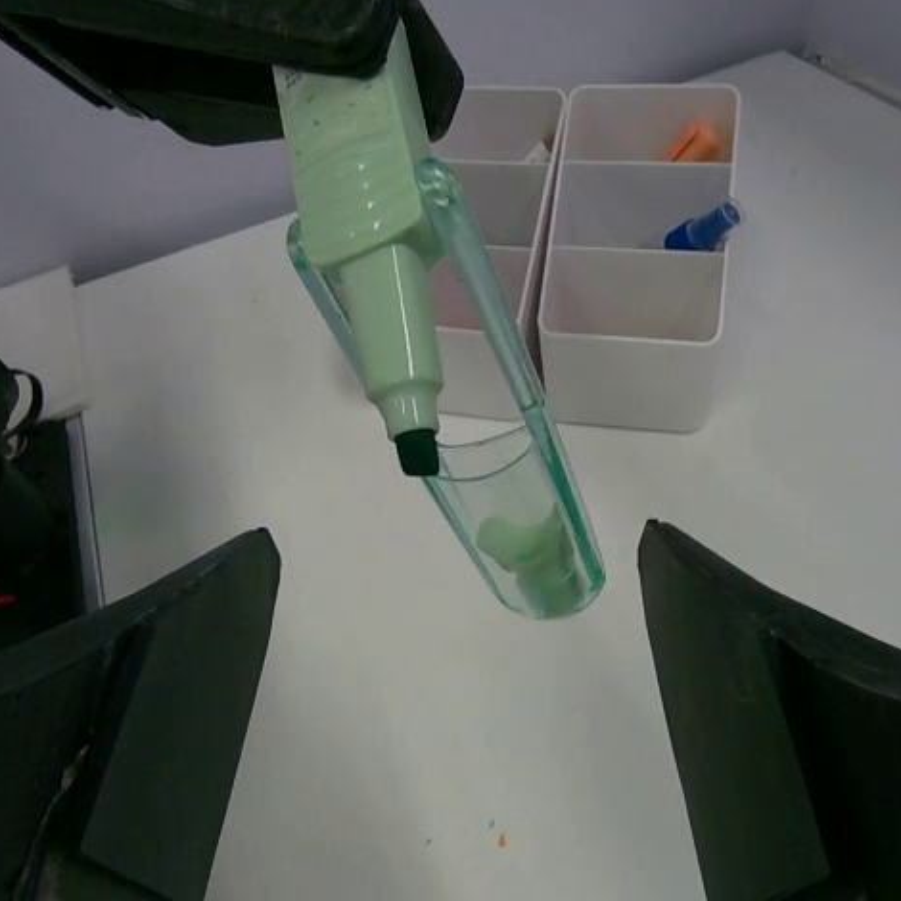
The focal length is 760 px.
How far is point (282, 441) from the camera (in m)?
0.464
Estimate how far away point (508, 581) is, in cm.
16.4
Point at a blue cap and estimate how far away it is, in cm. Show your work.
Position in the image: (698, 234)
Edge pixels: (671, 248), (741, 216)
Size in the image = sqrt((741 - 671)**2 + (248 - 216)**2) = 77 px
Real size ~ 3.8 cm
Distance from the camera = focal length * real size / size in the image = 760 * 3.8 / 77 = 37.5 cm
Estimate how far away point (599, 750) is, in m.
0.324
